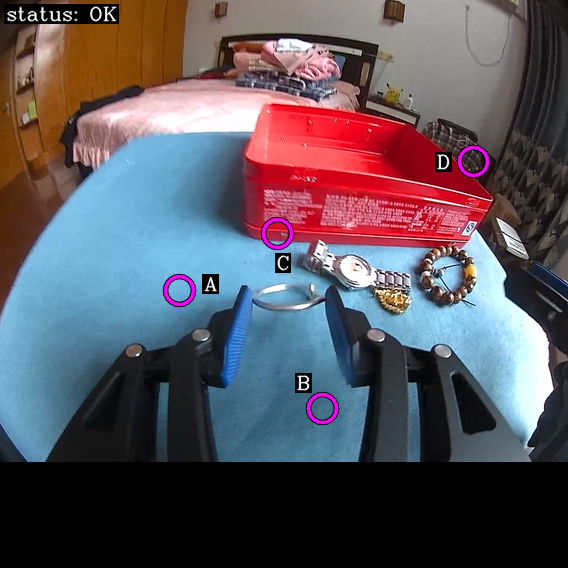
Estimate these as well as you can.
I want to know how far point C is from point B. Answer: roughly 12.9 centimetres
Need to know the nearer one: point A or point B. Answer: point B
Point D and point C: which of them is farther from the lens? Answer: point D
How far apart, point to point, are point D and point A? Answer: roughly 231.9 centimetres
